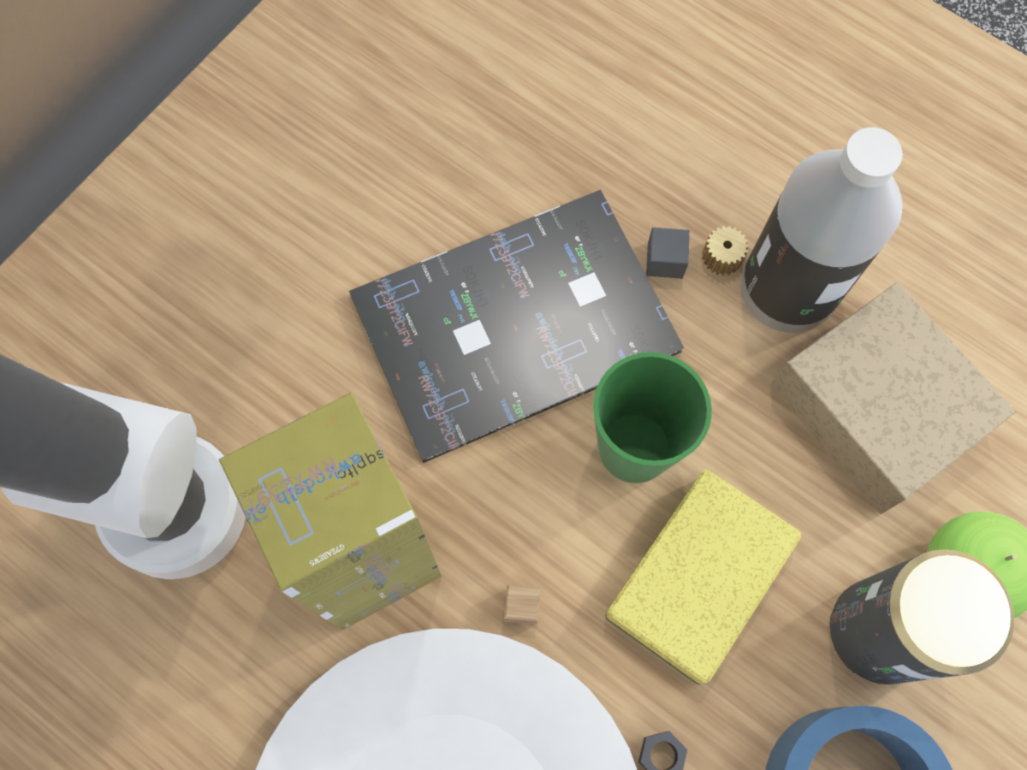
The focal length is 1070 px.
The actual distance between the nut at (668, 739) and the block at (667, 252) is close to 319 mm.
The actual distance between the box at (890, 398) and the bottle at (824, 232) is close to 130 mm.
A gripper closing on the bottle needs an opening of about 67 mm.
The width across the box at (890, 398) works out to 105 mm.
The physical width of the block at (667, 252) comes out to 28 mm.
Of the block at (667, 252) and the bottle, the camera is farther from the block.
